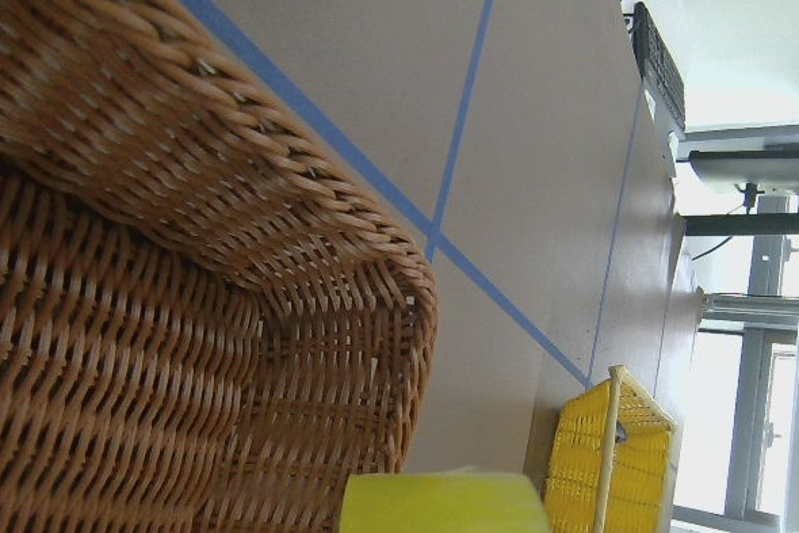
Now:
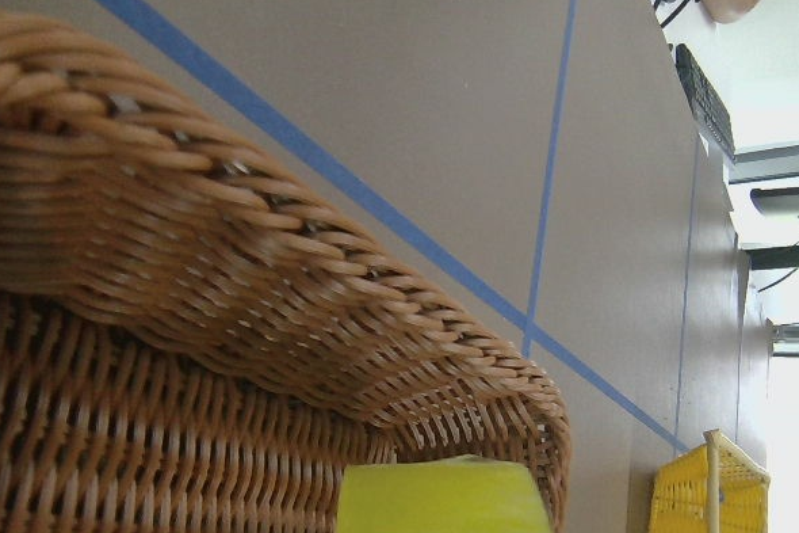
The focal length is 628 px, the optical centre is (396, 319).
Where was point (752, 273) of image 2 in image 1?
[686, 238]
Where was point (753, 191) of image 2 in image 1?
[692, 153]
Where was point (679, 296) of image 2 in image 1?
[605, 242]
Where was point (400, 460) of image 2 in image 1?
[265, 329]
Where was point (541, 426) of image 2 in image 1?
[410, 299]
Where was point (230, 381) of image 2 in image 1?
[60, 198]
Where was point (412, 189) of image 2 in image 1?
[306, 55]
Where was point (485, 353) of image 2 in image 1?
[341, 199]
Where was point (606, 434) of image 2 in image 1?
[512, 359]
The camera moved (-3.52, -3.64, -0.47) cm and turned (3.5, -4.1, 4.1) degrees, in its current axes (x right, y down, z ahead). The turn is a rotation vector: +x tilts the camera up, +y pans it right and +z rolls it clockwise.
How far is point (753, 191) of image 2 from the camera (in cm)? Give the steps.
Same point in image 1: (692, 153)
Lens distortion: small
Corrected for the turn = (692, 153) rotated by (-3.5, 4.1, -4.1) degrees = (732, 166)
Shift in y = 166 - 191 = -25 px
Pixels from centre = 166 - 319 = -153 px
Depth = (focal length × move down - pixels from centre × move ahead) / shift = (628 × (-3.64) - (-153) × (-0.47)) / (-25) = (-2285.92 - 71.91) / (-25) = -2357.83 / (-25) = 94.3 cm
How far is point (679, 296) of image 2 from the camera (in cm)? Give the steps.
Same point in image 1: (605, 242)
Lens distortion: small
Corrected for the turn = (605, 242) rotated by (-3.5, 4.1, -4.1) degrees = (650, 263)
Shift in y = 263 - 296 = -33 px
Pixels from centre = 263 - 319 = -56 px
Depth = (focal length × move down - pixels from centre × move ahead) / shift = (628 × (-3.64) - (-56) × (-0.47)) / (-33) = (-2285.92 - 26.32) / (-33) = -2312.24 / (-33) = 70.1 cm
